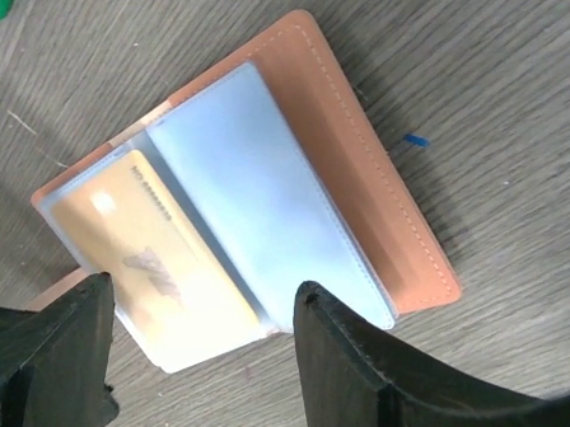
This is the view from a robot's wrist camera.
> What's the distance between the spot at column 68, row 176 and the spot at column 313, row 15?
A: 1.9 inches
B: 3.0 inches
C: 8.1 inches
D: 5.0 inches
D
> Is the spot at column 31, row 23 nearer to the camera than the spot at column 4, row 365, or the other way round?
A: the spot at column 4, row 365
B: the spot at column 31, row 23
A
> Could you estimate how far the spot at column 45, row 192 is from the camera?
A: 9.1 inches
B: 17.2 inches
A
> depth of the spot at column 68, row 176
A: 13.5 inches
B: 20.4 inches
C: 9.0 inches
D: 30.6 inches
C
